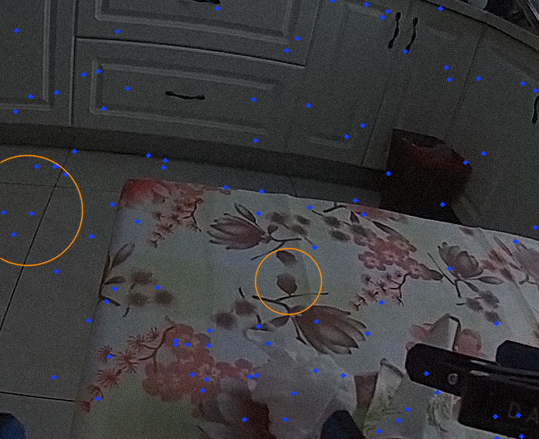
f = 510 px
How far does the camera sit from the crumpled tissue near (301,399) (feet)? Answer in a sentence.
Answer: The camera is 0.8 ft from the crumpled tissue near (301,399).
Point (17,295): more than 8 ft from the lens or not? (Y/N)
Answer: N
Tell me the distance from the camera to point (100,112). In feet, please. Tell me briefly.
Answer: 5.3 ft or so.
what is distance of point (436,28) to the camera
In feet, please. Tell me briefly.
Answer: Looks like 5.2 ft.
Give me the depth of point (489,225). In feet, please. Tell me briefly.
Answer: Somewhere near 5.0 ft.
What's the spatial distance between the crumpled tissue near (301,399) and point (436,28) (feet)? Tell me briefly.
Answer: Roughly 5.4 ft in a straight line.
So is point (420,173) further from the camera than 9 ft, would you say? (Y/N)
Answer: N
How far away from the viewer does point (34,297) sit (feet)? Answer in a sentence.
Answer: The camera is 3.6 ft from point (34,297).
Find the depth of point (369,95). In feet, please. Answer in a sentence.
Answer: The depth is 5.6 ft.
